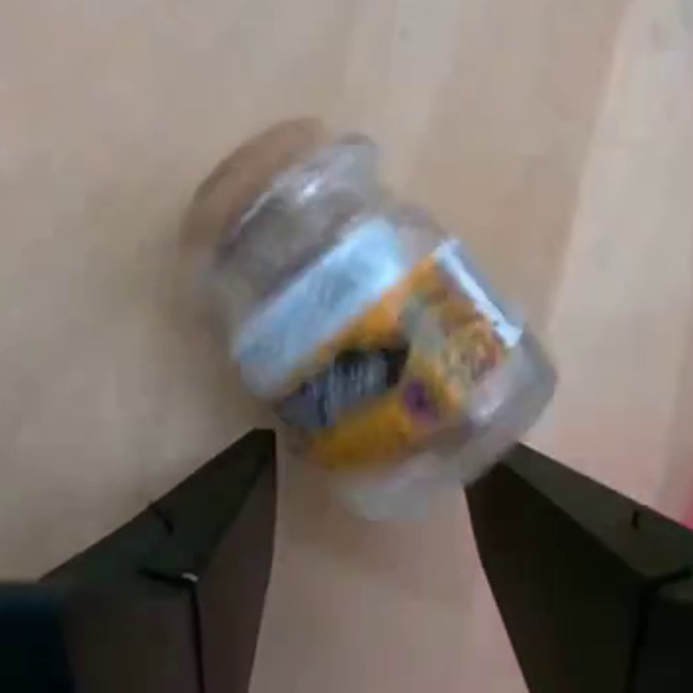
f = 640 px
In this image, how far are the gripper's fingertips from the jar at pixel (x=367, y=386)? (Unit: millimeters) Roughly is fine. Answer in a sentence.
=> The jar at pixel (x=367, y=386) is 19 millimeters away.
